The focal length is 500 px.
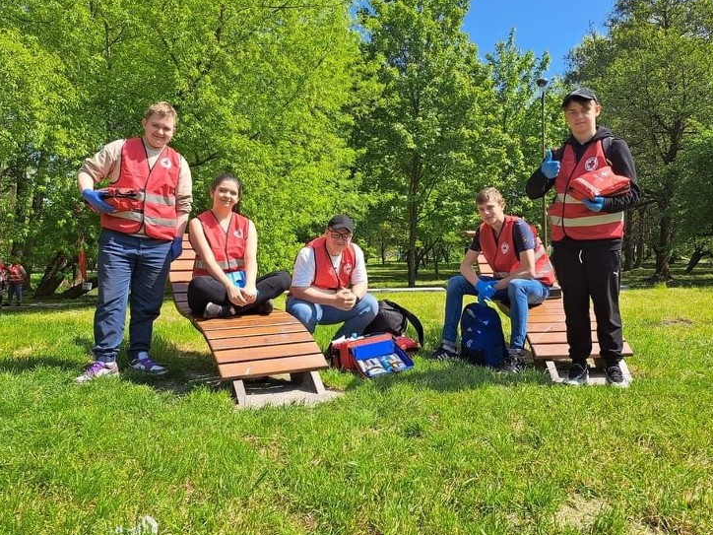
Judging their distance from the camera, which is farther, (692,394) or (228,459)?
(692,394)

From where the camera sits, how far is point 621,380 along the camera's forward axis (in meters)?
3.97

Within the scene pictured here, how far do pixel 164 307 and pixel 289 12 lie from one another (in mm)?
7471

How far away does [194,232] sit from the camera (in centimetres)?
452

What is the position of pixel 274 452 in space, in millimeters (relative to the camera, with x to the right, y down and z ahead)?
(-444, 1003, 2757)

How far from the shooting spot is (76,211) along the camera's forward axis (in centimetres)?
1143

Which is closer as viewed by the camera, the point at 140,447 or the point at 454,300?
the point at 140,447

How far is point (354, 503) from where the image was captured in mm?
2159

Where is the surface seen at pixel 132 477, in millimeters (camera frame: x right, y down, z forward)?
(-1040, 974, 2384)

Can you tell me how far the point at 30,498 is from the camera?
2.16 m

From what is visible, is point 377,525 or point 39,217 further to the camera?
point 39,217

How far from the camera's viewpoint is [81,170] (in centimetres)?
415

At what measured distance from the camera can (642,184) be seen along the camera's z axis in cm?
2152

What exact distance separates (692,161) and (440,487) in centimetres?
1954

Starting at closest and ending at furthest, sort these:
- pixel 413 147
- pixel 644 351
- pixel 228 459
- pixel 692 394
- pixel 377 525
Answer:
pixel 377 525 < pixel 228 459 < pixel 692 394 < pixel 644 351 < pixel 413 147

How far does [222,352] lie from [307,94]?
31.1 ft

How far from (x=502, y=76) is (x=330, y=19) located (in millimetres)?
13151

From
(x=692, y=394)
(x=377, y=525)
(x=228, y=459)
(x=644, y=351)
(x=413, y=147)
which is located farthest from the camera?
(x=413, y=147)

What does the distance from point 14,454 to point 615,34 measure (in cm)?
3061

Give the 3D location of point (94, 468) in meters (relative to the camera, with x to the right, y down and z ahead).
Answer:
(-1.23, 0.94, 2.41)

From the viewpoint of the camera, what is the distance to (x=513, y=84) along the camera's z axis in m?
23.1

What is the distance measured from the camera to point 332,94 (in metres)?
12.8

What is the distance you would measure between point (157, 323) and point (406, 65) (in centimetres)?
1688
